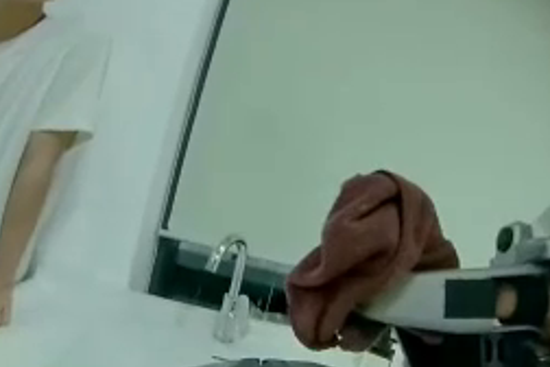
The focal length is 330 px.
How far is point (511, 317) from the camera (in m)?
0.142
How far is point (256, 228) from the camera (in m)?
0.969
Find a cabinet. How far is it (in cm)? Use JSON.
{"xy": [18, 350], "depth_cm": 46.0}
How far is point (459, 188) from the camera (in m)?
0.998
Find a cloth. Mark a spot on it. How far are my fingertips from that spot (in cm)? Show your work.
Where the fingertips would meet: pixel (273, 357), depth ≈ 11.0 cm
Cloth: pixel (372, 258), depth ≈ 15.5 cm
Forward = object depth − fingertip depth = 15.5 − 11.0 = 4.5 cm
Right of the fingertips ≈ 5.1 cm
Down from the fingertips ≈ -2.7 cm
Total distance = √(forward² + right² + down²) = √(4.5² + 5.1² + (-2.7)²) = 7.3 cm
